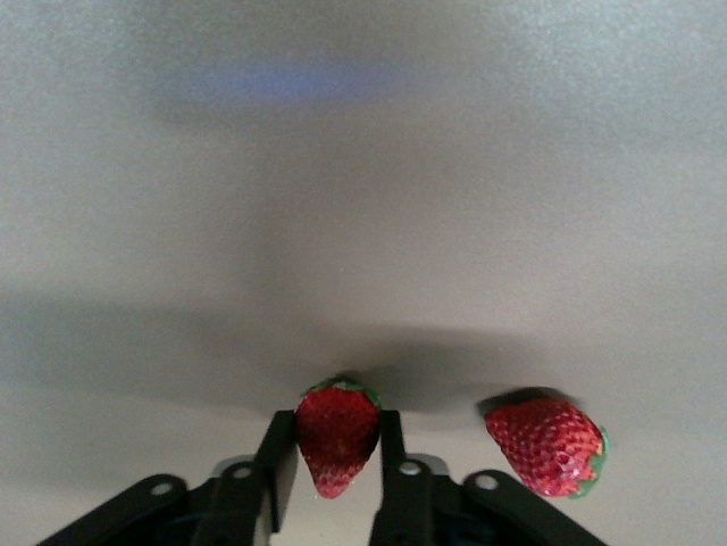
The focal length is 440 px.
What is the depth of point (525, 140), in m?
0.12
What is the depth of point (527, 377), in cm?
15.4
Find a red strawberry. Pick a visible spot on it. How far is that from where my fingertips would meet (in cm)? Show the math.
Where the fingertips would meet: at (337, 435), depth ≈ 16.4 cm
Red strawberry: at (336, 415), depth ≈ 14.5 cm
Ahead = object depth − fingertip depth = 14.5 − 16.4 = -1.9 cm
Right of the fingertips ≈ 0.1 cm
Down from the fingertips ≈ -1.3 cm
Total distance = √(ahead² + right² + down²) = √((-1.9)² + 0.1² + (-1.3)²) = 2.3 cm
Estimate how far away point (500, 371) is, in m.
0.15
